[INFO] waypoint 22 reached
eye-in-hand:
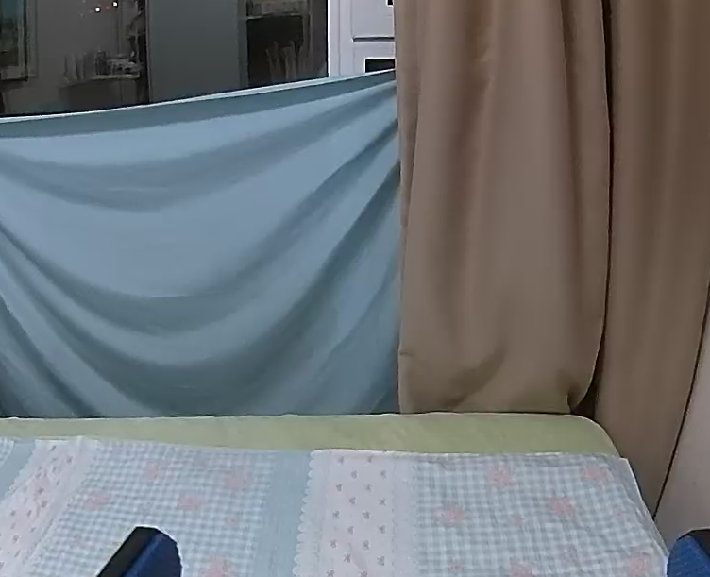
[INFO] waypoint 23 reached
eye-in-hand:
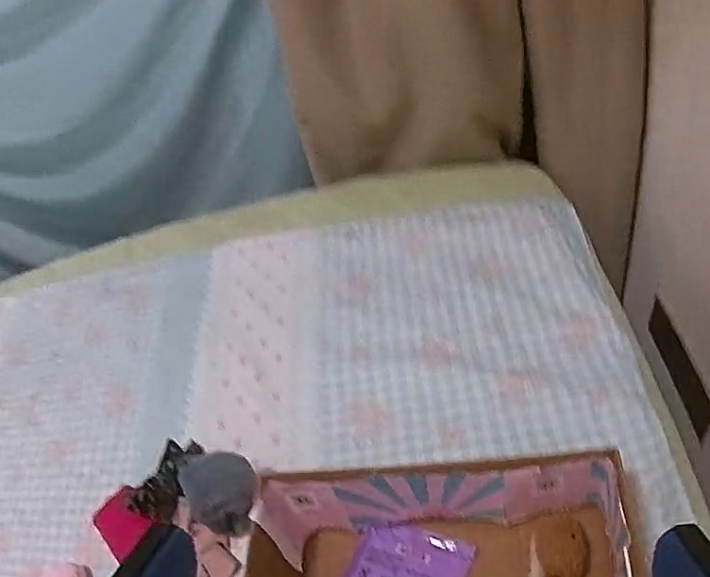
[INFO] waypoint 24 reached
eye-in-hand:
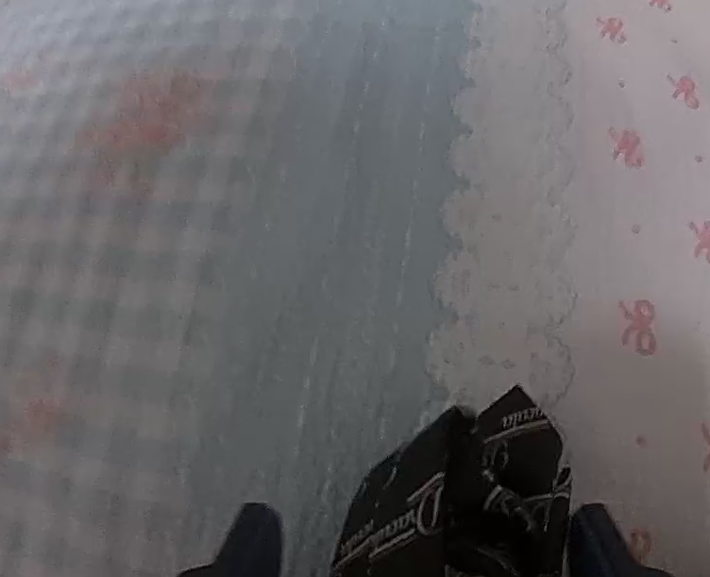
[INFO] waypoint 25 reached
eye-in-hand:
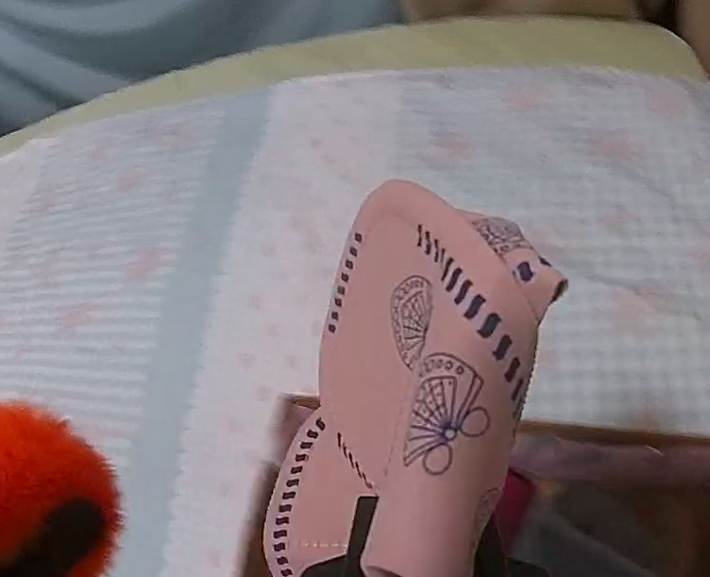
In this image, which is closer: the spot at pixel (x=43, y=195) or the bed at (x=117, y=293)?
the bed at (x=117, y=293)
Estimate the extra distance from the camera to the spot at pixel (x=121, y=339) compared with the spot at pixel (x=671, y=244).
122mm
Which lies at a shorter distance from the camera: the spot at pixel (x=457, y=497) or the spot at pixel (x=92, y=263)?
the spot at pixel (x=457, y=497)
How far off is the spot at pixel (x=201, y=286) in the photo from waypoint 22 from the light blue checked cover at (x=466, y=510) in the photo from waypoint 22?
741mm
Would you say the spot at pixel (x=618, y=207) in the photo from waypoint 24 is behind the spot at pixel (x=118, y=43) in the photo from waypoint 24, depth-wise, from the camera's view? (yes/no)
no
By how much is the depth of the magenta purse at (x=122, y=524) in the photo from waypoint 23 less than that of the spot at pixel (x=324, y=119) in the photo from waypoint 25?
128mm
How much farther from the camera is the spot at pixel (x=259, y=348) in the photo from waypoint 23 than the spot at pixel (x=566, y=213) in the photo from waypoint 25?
229mm
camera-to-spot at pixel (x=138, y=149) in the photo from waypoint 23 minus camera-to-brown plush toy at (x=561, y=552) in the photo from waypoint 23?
687mm
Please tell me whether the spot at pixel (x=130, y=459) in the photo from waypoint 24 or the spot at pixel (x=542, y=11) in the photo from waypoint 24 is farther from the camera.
the spot at pixel (x=542, y=11) in the photo from waypoint 24
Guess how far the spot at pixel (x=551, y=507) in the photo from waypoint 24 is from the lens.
102mm
